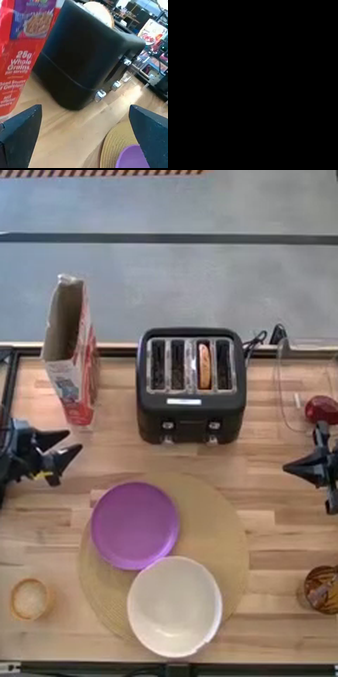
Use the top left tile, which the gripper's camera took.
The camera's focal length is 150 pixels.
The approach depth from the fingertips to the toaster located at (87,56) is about 6.2 inches.
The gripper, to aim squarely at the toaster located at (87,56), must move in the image up.
